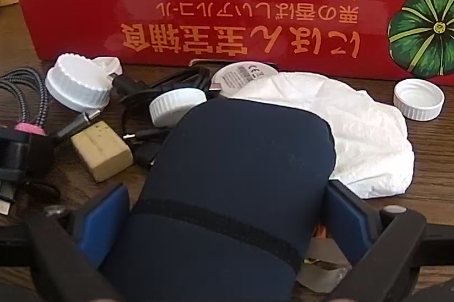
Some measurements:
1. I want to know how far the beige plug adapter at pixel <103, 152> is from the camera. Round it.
19 cm
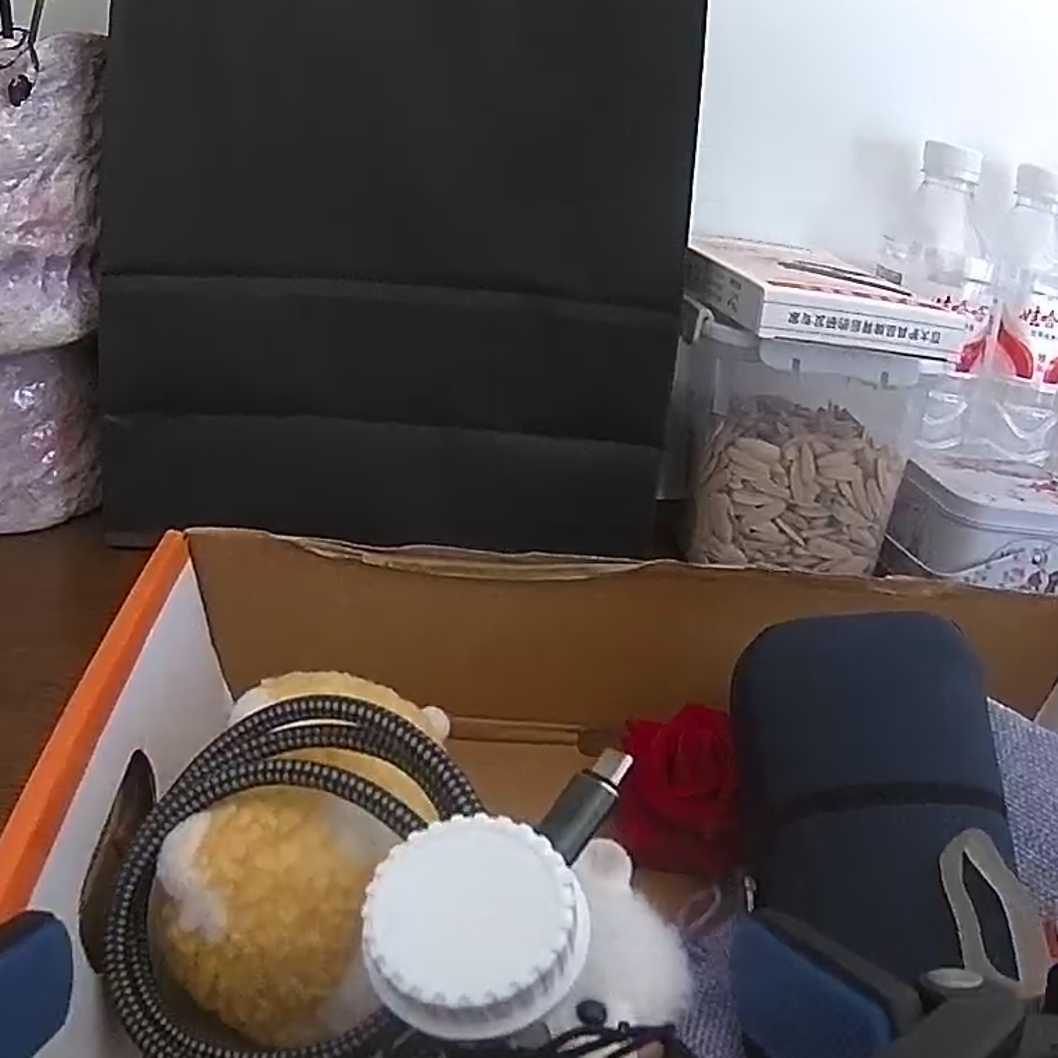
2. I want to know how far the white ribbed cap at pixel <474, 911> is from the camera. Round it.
17 cm
